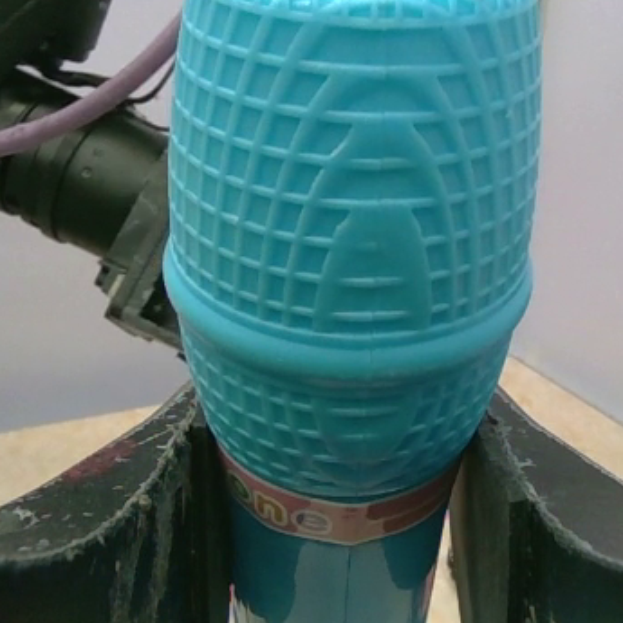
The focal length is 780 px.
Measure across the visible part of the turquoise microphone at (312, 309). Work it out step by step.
True size ≈ 3.9 cm
Opposite edges: (173, 302), (519, 321)
Apparent size = √((519 − 173)² + (321 − 302)²) = 347 px
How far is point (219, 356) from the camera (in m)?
0.09
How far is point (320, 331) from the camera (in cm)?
7.9
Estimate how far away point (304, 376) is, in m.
0.08
